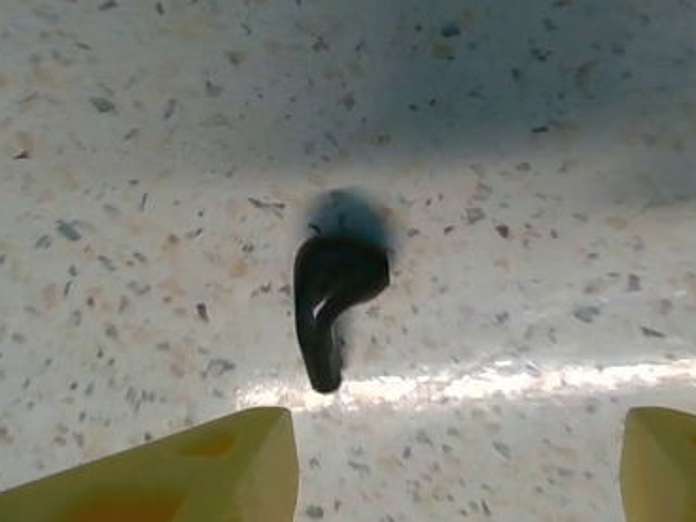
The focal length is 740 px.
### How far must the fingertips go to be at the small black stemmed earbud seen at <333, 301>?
It measures 0.039 m.

